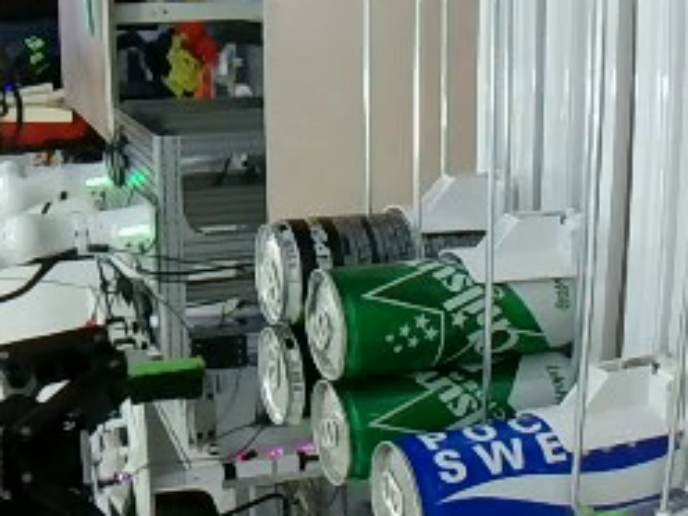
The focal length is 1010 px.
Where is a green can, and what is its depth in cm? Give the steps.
Position in the image: (403, 317)
Edge pixels: (434, 258), (445, 365)
Size in the image = √((445 − 434)² + (365 − 258)²) = 108 px
Actual size ≈ 5.2 cm
Distance from the camera = focal length × actual size / size in the image = 1010 × 5.2 / 108 = 48.6 cm
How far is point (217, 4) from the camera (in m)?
2.43
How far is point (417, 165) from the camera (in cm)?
64.4
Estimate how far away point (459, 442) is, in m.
0.41
